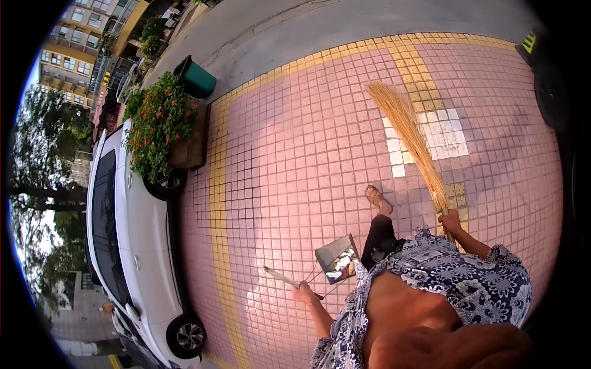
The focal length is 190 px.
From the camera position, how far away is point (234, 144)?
2144 millimetres

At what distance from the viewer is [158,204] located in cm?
202.2

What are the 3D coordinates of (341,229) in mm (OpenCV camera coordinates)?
(340, 375, 1504)

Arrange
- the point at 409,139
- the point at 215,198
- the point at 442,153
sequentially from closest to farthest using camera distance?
the point at 409,139 < the point at 442,153 < the point at 215,198

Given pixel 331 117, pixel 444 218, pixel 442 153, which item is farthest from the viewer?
pixel 331 117

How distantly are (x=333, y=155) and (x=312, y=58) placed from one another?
1240 mm

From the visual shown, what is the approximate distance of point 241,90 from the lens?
7.497ft

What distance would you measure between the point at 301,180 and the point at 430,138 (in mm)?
1195

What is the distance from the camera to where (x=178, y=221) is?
8.261ft

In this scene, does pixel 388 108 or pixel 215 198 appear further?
pixel 215 198

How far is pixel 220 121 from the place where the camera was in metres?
2.338

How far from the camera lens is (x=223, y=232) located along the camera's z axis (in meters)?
2.073

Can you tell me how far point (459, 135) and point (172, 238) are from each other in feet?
11.689

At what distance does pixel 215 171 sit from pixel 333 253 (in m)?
1.802

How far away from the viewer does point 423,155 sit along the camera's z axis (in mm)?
715

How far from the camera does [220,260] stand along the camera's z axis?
206.1cm

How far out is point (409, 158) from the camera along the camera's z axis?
1.299 metres

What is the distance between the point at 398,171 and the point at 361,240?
0.620 metres

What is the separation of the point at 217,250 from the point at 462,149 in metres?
2.799

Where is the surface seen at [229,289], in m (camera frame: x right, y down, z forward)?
(-0.876, 1.319, 1.997)

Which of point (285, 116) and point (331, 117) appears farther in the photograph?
point (285, 116)

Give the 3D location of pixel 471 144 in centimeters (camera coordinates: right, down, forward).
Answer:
(143.8, -33.3, 106.9)

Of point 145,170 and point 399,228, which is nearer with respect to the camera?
point 399,228
